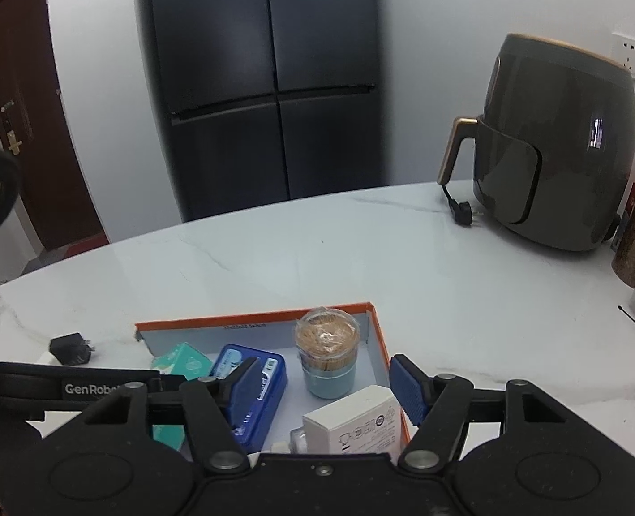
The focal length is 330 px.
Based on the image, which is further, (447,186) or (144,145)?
(144,145)

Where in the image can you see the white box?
(357, 421)

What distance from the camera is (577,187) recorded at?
33.2 cm

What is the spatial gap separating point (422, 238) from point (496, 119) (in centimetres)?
20.6

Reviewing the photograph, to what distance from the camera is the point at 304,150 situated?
1244 mm

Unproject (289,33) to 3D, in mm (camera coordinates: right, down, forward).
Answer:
(-100, -793, 983)

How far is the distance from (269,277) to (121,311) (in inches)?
7.77

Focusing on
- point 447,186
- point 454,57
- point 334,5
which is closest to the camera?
point 447,186

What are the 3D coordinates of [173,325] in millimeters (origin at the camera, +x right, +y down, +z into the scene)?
(-133, 61, 285)

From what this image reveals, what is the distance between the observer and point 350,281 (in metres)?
0.381

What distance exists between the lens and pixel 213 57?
0.964m

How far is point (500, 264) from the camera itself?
15.27 inches

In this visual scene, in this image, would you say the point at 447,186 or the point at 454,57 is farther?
the point at 454,57

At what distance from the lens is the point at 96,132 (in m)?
0.942

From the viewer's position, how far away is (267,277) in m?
0.398

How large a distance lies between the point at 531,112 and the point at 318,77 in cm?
93.9

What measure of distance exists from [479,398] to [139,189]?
1.294 m

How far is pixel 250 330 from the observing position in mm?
290

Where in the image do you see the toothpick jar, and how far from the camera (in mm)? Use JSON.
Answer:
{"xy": [326, 354], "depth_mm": 230}
